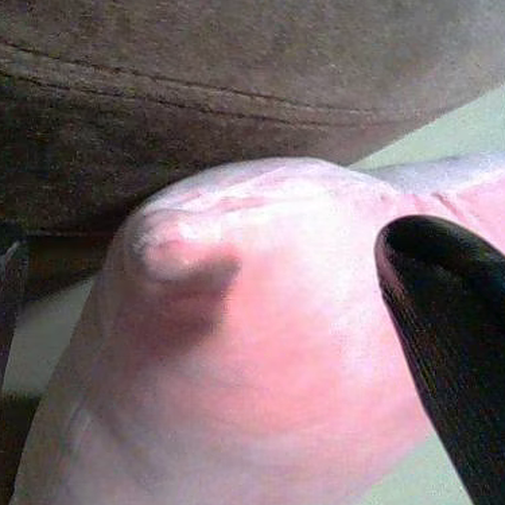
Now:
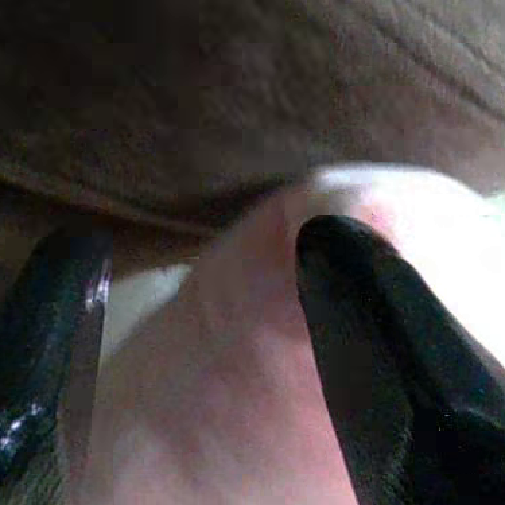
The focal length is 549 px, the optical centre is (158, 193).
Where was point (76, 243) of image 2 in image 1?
on the gripper
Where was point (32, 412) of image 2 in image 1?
on the gripper
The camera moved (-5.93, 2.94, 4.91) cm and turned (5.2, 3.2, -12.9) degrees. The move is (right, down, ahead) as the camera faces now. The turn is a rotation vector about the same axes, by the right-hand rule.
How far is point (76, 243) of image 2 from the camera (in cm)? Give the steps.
In image 1: it moves with the camera, so can't triangulate
Depth by eye: about 9.1 cm
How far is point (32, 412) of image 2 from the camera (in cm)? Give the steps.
In image 1: it moves with the camera, so can't triangulate
Depth by eye: about 5.8 cm
